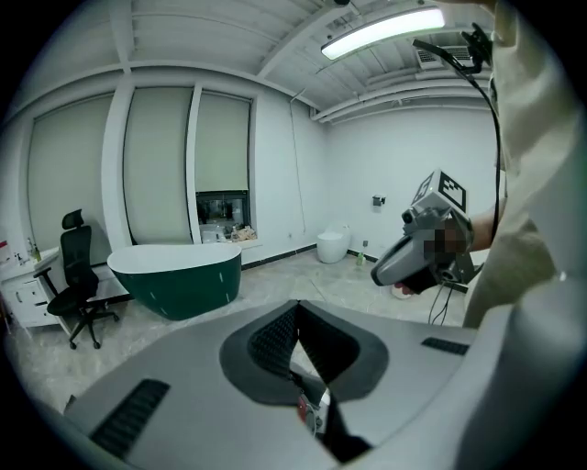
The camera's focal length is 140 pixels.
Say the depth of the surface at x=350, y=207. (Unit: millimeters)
2338 mm
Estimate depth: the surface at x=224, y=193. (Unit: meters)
1.743 m
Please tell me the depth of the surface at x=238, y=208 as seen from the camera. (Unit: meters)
1.969 m
